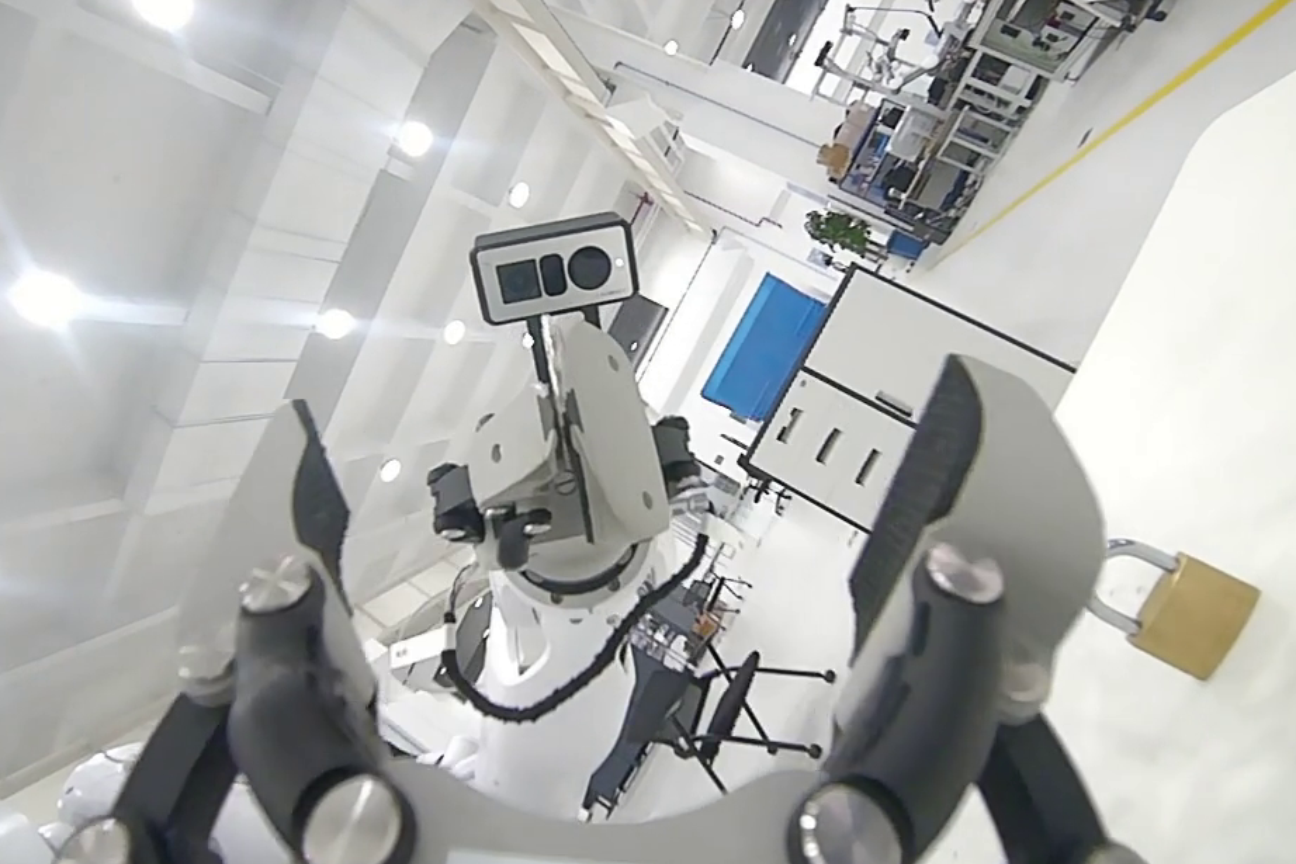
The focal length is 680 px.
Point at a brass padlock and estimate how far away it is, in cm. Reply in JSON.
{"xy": [1195, 611], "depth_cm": 25.7}
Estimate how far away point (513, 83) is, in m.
4.614
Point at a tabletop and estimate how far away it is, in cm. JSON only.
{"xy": [1284, 298], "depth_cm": 31.9}
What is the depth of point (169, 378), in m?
3.549
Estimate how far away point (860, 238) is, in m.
5.803
